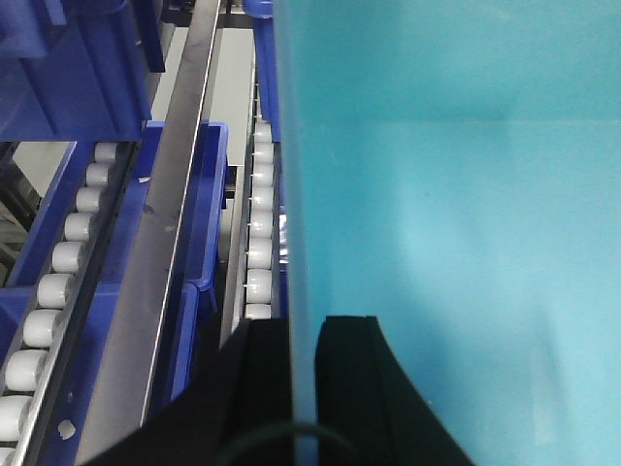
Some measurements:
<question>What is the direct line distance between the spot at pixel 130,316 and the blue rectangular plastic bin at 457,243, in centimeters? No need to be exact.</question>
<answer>25 cm.</answer>
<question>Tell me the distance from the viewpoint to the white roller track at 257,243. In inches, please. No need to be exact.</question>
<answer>20 in.</answer>
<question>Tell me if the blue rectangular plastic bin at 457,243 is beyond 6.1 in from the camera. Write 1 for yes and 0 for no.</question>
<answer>1</answer>
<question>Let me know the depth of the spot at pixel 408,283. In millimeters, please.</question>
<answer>217 mm.</answer>
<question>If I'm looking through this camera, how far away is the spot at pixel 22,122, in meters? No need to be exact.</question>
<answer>0.53 m.</answer>
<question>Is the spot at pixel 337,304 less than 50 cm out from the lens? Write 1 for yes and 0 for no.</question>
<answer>1</answer>
